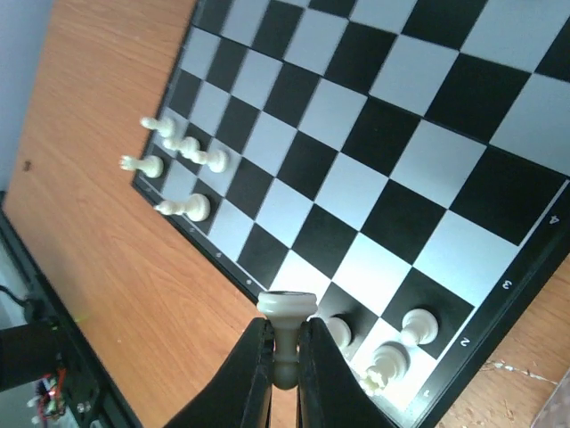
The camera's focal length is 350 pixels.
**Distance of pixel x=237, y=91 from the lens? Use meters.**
about 0.234 m

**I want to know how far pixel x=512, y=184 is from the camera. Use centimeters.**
about 14.5 cm

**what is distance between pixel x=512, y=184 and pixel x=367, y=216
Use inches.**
about 2.6 in

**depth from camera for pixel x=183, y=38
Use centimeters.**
about 26.8 cm

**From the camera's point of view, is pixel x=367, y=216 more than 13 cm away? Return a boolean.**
true

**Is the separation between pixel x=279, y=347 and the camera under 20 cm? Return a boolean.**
true

